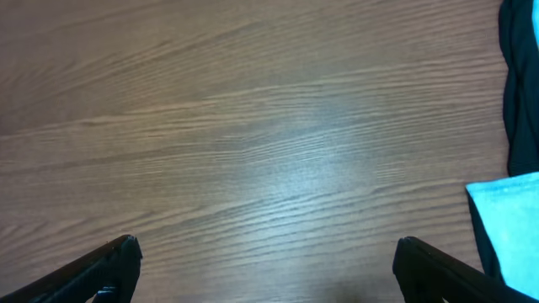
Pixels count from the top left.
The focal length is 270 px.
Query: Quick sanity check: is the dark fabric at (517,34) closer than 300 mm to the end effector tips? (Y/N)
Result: N
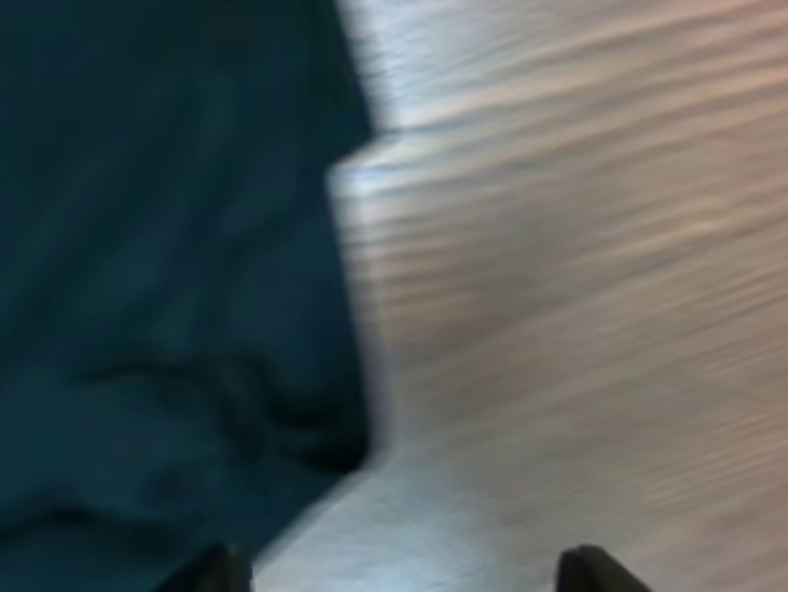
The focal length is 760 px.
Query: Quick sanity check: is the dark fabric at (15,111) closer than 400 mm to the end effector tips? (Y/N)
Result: Y
